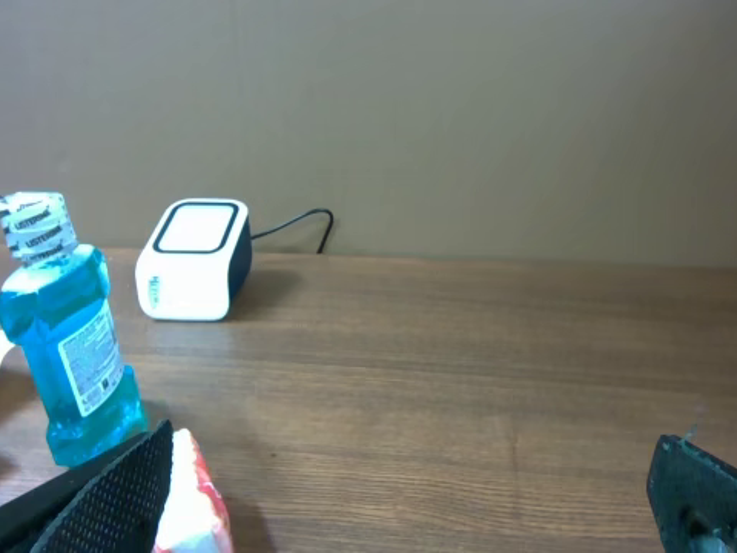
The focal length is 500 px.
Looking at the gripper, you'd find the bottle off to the left in this shot.
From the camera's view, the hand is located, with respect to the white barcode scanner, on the right.
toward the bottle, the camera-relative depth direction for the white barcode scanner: closer
